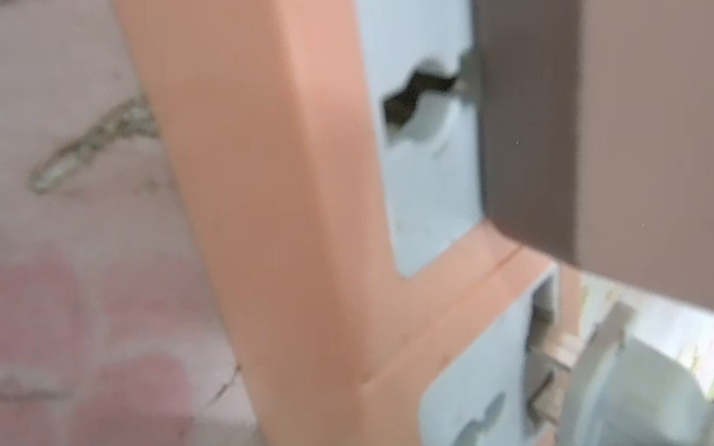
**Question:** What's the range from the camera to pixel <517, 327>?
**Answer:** about 3.3 inches

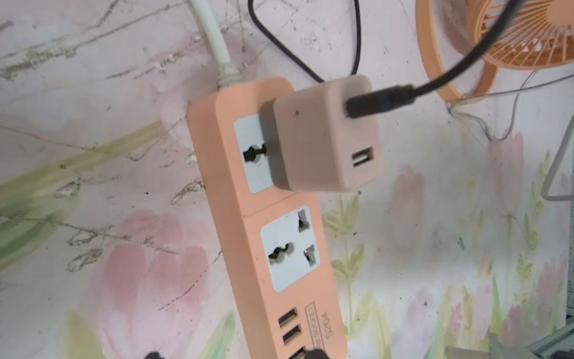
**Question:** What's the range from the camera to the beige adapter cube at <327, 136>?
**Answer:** about 4.8 inches

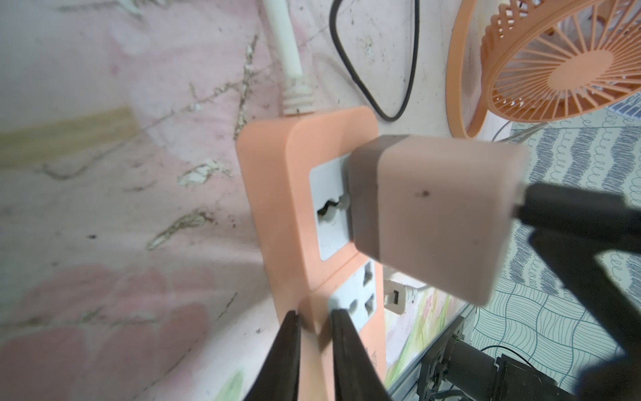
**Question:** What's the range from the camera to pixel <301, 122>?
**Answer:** about 2.7 inches

